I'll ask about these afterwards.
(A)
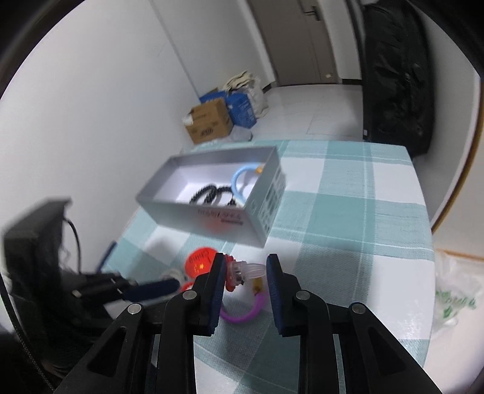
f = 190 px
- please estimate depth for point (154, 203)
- About 20.7 cm from the camera.
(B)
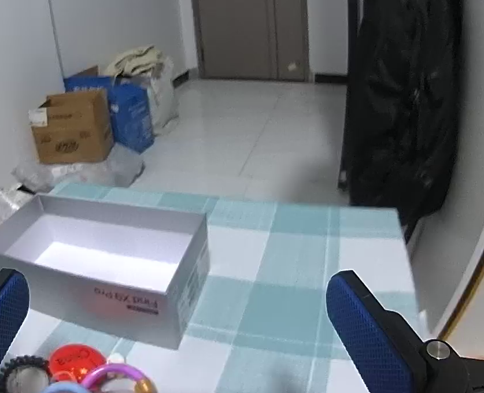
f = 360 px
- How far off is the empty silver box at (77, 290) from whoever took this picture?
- Roughly 22.8 cm from the viewpoint.
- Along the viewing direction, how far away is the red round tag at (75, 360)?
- Looks like 21.8 cm.
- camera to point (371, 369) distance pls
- About 8.2 cm.
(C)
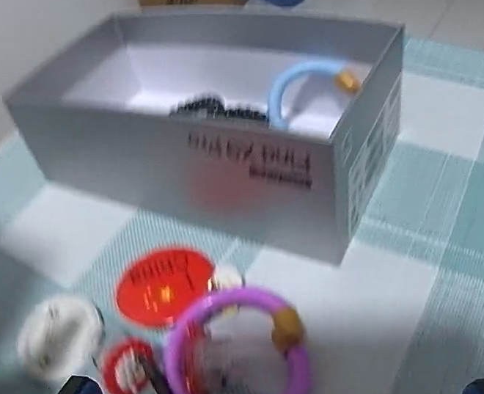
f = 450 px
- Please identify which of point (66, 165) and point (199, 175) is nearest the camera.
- point (199, 175)
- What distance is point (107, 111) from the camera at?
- It's 17.3 cm away.
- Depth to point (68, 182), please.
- About 23.6 cm from the camera.
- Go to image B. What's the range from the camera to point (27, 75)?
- Point (27, 75) sits about 107.9 cm away.
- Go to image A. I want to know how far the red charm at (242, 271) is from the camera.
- That's 13.0 cm.
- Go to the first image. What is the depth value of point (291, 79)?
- Looks like 191.9 cm.
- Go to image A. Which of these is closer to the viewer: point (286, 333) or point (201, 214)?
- Point (286, 333).
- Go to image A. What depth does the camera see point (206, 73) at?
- 117.7 cm from the camera.
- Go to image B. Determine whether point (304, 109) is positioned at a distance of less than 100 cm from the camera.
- No.
